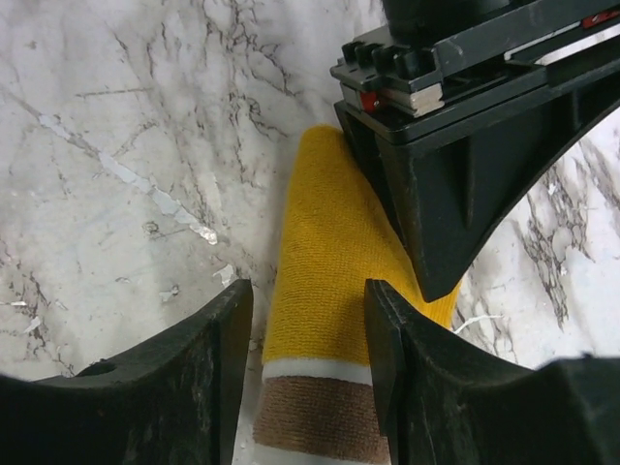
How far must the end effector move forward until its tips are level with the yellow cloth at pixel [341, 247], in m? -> roughly 0.022 metres
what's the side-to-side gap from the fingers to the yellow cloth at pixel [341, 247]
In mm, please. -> right by 12 millimetres
